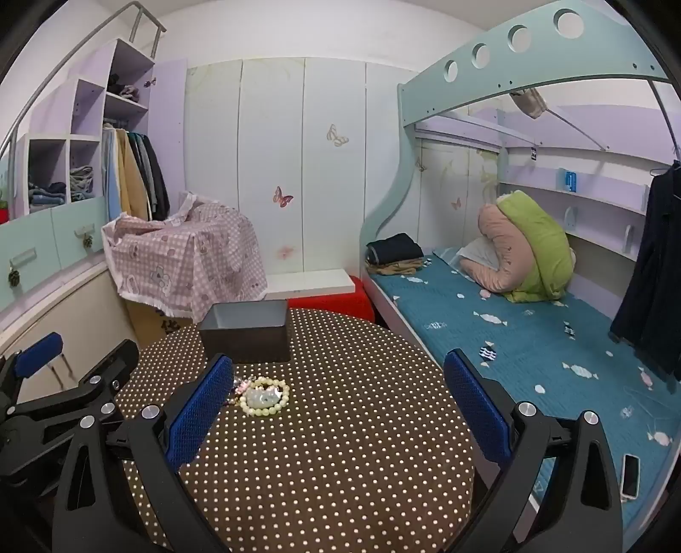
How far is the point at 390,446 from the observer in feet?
0.827

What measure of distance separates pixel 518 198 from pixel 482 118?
2.688ft

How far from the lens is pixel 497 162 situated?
1678 mm

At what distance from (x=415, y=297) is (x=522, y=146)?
1509mm

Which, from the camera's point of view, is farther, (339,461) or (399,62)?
(399,62)

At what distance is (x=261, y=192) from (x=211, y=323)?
1.311 metres

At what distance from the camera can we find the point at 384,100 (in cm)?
141.1

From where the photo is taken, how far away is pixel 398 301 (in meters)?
1.244

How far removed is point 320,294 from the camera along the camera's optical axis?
1490mm

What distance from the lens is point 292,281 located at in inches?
63.13

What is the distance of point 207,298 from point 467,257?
1450 mm

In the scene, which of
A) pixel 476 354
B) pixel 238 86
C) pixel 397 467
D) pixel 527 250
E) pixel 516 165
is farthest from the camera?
pixel 516 165

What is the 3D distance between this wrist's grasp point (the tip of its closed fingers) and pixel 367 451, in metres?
0.196

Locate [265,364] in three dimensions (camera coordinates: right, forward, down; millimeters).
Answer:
(-112, 401, 132)

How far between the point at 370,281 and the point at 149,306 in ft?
3.964

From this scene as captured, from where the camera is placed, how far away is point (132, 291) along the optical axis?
83.6 cm

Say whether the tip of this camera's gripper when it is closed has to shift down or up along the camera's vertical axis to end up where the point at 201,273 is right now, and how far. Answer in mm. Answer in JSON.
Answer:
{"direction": "up", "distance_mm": 69}

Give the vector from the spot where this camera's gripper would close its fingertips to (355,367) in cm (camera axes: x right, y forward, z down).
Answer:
(3.1, 26.4, 9.5)

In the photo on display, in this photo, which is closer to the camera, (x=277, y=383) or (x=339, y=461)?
(x=339, y=461)

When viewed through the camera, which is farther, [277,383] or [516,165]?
[516,165]

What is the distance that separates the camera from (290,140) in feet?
4.708

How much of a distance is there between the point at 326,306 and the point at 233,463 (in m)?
1.245

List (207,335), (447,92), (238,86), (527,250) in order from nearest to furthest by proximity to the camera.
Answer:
(207,335)
(447,92)
(527,250)
(238,86)

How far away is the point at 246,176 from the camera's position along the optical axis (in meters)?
1.466

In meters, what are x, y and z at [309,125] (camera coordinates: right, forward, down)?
(-0.155, 1.418, -0.972)

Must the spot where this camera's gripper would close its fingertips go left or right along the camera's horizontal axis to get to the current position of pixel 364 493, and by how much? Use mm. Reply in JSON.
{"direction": "right", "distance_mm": 29}

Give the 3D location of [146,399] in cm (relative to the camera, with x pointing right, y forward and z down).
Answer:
(-29.0, 29.8, 18.0)
